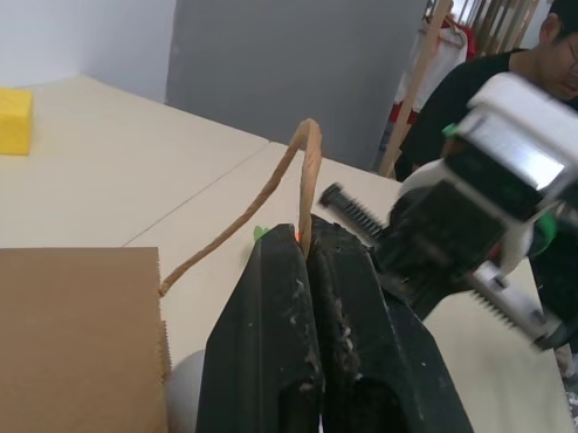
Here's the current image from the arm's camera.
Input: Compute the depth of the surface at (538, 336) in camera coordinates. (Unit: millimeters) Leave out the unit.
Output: 213
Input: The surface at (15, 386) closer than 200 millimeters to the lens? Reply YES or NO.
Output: YES
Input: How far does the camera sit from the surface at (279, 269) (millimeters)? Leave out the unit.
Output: 72
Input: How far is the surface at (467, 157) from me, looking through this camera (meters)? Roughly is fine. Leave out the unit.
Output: 0.16
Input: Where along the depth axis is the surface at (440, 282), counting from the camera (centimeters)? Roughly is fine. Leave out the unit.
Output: 19
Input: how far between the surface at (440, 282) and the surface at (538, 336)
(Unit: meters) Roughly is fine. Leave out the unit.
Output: 0.06
